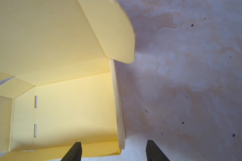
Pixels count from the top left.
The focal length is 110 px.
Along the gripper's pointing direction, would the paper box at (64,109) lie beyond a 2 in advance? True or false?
true
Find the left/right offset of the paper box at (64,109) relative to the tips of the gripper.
7.7 cm left
